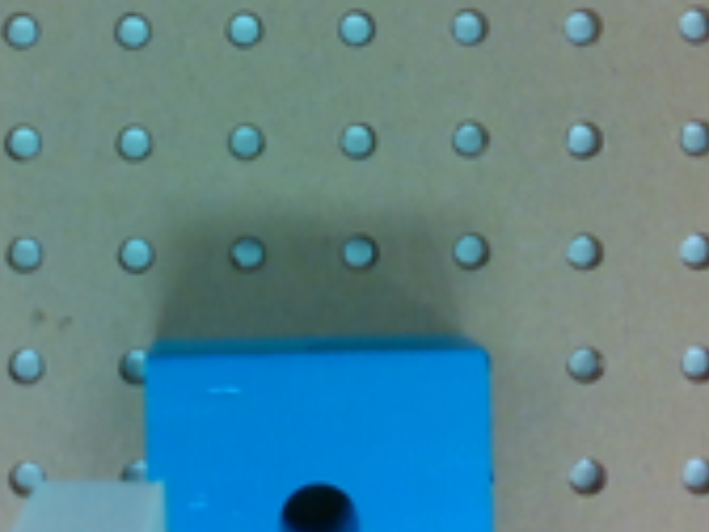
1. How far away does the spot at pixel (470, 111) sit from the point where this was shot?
I'd say 29 centimeters.
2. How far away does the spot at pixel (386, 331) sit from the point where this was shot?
I'd say 30 centimeters.
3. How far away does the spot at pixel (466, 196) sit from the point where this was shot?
I'd say 30 centimeters.
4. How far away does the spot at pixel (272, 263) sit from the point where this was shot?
I'd say 29 centimeters.
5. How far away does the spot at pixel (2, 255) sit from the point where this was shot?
I'd say 29 centimeters.
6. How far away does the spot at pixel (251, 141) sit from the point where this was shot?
I'd say 29 centimeters.
